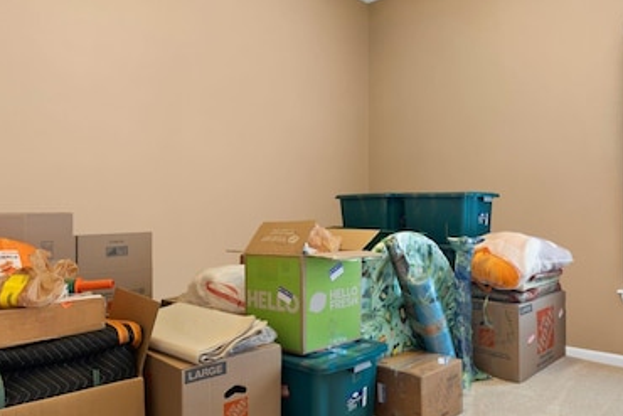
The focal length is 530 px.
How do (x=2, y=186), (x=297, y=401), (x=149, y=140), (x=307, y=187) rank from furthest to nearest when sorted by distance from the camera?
(x=307, y=187), (x=149, y=140), (x=2, y=186), (x=297, y=401)

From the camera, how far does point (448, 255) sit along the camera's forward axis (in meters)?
3.11

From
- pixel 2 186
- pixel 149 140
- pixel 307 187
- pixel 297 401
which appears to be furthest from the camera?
pixel 307 187

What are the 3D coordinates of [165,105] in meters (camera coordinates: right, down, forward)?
(-0.87, -0.63, 3.40)

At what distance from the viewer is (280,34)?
3974 mm

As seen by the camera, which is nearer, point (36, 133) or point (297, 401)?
point (297, 401)

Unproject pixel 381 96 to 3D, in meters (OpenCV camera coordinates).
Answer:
(0.62, -0.97, 4.57)

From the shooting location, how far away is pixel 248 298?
2.51m

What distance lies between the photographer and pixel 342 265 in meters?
2.39

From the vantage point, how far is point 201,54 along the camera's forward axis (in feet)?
11.7

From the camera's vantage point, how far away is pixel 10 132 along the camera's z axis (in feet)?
9.39

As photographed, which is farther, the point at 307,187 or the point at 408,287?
the point at 307,187

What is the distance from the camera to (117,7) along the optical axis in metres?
3.19

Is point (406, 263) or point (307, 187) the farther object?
point (307, 187)

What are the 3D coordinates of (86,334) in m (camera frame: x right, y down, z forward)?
(-0.78, 0.45, 2.03)

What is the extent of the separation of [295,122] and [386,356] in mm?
2043

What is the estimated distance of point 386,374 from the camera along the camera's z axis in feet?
8.22

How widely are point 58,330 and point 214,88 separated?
206 cm

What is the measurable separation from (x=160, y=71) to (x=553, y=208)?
8.82ft

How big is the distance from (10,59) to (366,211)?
7.06 ft

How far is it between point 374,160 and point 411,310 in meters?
2.12

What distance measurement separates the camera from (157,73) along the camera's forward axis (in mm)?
3362

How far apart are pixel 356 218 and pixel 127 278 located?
1.49m
